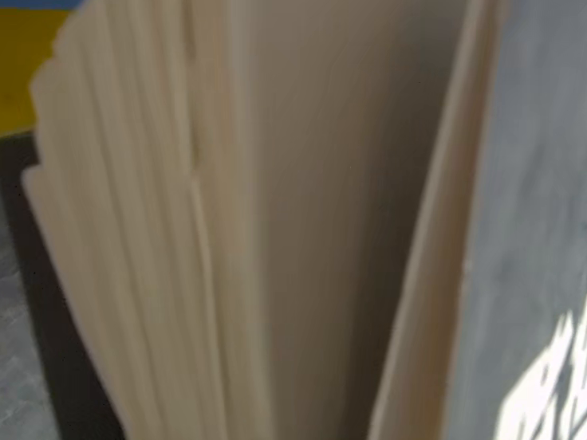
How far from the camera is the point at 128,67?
2.51 inches

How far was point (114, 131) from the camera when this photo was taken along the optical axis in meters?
0.07

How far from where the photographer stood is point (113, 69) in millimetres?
65

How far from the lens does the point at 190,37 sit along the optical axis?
0.06m

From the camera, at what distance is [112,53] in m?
0.07

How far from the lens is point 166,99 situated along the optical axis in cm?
6.1
